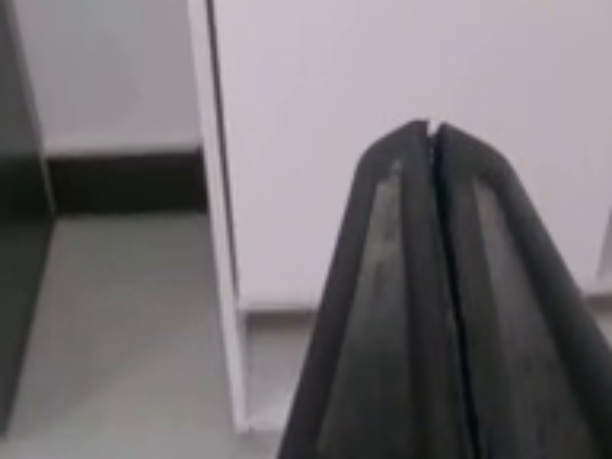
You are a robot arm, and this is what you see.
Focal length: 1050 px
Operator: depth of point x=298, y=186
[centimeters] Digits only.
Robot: 61.5
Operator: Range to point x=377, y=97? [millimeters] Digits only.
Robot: 580
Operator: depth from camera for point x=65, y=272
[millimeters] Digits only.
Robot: 883
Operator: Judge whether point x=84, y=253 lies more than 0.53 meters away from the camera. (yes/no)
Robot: Yes.
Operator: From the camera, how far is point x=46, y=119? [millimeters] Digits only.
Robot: 891
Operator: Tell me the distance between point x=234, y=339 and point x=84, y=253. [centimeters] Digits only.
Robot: 26.5
